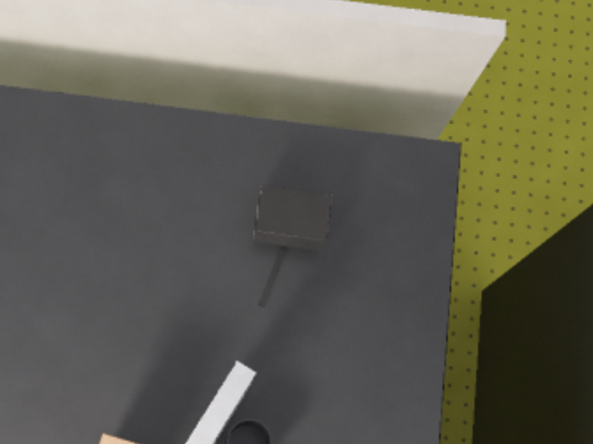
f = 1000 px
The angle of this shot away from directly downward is 18°.
